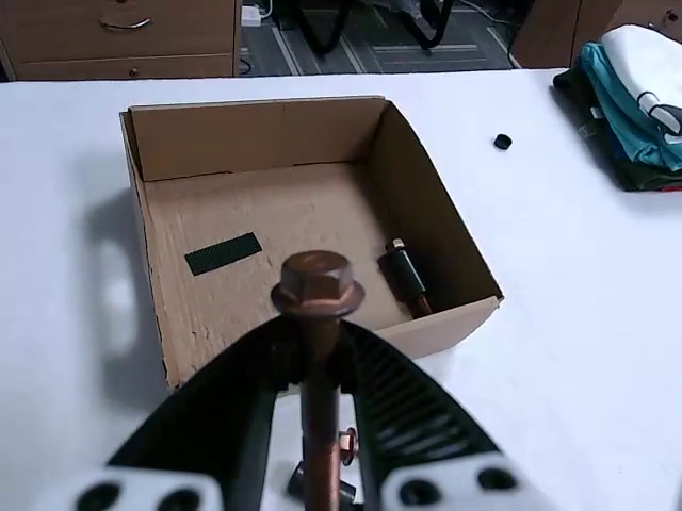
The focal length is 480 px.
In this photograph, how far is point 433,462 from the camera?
7.8 centimetres

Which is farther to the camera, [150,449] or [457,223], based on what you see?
[457,223]

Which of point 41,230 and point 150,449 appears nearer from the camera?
point 150,449

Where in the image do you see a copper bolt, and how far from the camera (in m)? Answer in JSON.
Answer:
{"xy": [317, 293], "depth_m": 0.102}

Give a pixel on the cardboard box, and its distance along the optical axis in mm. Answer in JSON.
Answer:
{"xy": [257, 118], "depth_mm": 342}

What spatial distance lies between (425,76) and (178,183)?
0.295 m

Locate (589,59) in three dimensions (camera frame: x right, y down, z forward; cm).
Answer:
(26.9, -21.1, 52.1)

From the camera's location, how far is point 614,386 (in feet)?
1.130

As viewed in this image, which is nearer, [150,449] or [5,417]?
[150,449]

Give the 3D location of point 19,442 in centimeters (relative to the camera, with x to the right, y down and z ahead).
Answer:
(-16.7, 9.8, 25.0)

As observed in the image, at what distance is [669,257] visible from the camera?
1.426 feet

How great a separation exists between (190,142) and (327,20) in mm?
1938

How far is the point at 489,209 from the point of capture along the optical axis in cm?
42.3

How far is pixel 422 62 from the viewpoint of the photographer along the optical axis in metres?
2.079

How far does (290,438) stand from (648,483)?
0.761 ft

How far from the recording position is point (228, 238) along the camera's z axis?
0.346m

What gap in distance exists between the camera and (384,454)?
3.22 inches

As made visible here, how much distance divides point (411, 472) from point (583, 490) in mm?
283

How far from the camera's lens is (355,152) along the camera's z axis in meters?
0.407
